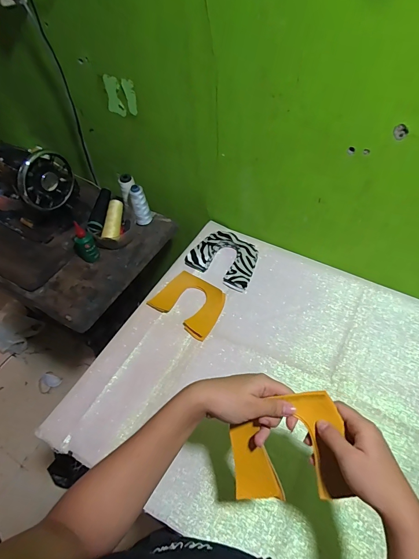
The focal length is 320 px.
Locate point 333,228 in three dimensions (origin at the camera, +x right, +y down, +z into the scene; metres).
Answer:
(0.267, -0.109, 0.696)

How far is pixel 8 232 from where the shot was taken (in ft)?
2.912

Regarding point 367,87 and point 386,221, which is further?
point 386,221

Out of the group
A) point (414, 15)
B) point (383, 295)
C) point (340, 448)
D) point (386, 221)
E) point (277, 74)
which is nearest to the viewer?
point (340, 448)

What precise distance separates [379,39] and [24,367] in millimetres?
1644

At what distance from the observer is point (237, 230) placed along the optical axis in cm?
85.2

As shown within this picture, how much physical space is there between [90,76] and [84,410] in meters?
0.735

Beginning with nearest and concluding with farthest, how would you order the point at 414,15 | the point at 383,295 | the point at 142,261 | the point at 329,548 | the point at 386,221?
the point at 414,15 → the point at 329,548 → the point at 386,221 → the point at 383,295 → the point at 142,261

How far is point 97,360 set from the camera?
657 millimetres

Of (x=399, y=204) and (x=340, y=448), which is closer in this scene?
(x=340, y=448)

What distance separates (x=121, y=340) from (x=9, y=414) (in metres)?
1.056

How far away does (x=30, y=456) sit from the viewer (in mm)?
1268

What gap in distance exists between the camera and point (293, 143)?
60.3 cm

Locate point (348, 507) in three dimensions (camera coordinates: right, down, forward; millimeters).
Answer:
(213, 348, 496)

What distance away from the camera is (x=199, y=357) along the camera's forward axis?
66.1cm

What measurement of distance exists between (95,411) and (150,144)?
0.621 metres

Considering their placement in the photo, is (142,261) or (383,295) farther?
(142,261)

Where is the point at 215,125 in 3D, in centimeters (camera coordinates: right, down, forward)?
(1.3, -31.8, 67.1)

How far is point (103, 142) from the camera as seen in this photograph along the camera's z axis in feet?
2.903

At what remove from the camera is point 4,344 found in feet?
4.840

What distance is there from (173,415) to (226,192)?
0.577 m

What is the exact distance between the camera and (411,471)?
1.711ft

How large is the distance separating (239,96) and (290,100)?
3.94 inches
